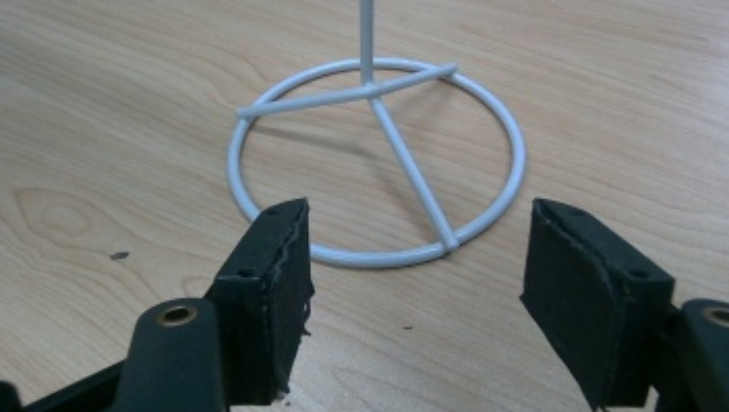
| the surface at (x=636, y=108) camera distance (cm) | 22 |
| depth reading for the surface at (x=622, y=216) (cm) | 18 |
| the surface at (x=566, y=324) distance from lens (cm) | 9 |
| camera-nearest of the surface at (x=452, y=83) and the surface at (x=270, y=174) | surface at (x=270, y=174) |
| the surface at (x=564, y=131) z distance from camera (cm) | 21 |
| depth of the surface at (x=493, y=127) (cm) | 22 |
